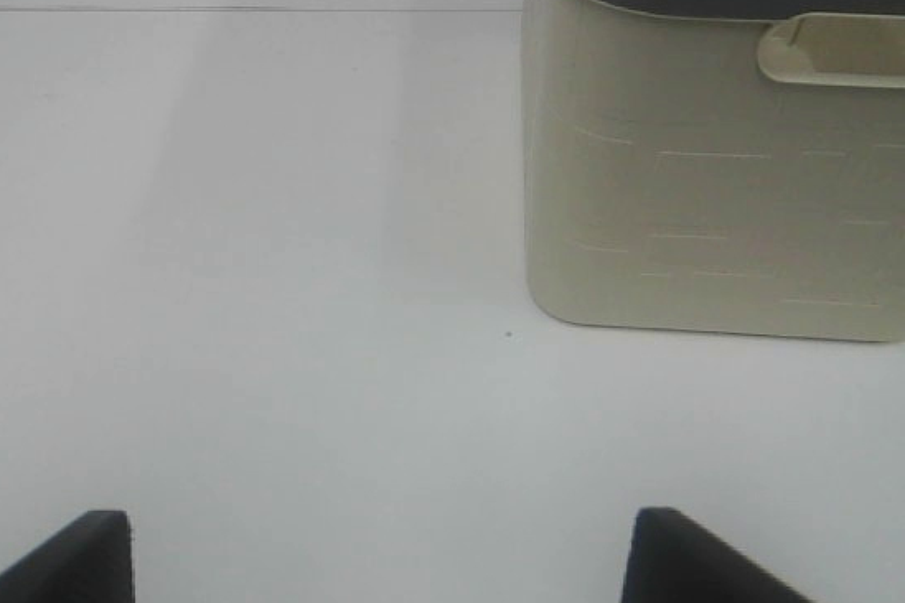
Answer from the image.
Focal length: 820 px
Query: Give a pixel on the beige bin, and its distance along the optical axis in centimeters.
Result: (x=716, y=172), 36.0 cm
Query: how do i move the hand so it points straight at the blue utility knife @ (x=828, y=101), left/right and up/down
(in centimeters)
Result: Not in frame.
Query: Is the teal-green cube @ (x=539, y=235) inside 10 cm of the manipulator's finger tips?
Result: Not visible.
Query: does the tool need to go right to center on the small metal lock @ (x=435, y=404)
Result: Small metal lock not found.
